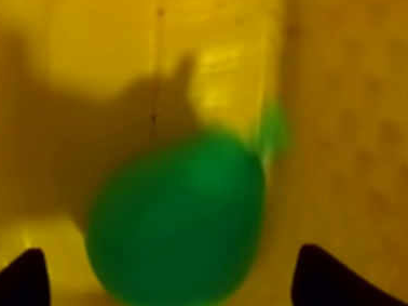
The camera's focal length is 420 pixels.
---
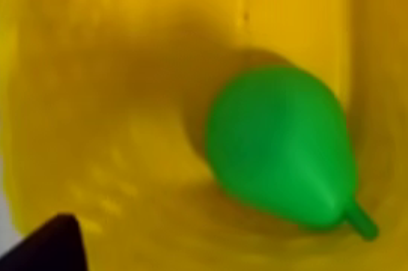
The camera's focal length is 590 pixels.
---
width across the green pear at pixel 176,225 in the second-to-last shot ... 8.8 cm
